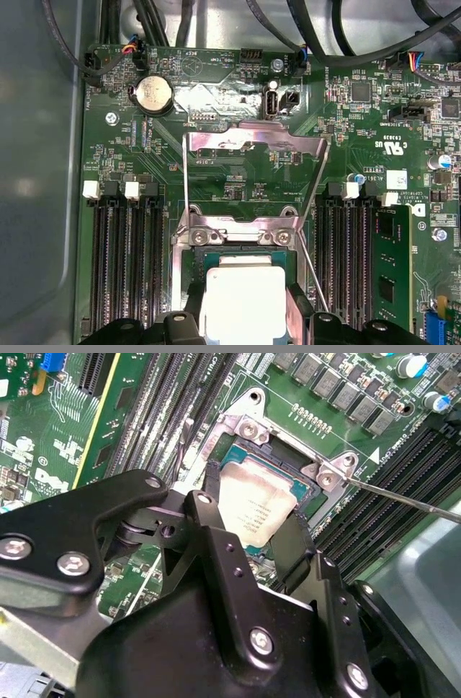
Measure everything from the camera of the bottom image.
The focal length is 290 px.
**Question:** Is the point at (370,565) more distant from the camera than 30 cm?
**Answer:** no

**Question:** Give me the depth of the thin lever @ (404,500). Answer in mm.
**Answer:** The camera is 109 mm from the thin lever @ (404,500).

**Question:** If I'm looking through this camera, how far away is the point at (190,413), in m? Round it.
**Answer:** Estimated at 0.14 m.

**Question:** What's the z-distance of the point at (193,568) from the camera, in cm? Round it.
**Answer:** Somewhere near 9 cm.

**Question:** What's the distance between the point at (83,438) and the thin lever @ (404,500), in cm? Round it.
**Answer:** That's roughly 15 cm.

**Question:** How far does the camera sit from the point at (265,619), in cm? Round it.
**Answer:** About 7 cm.

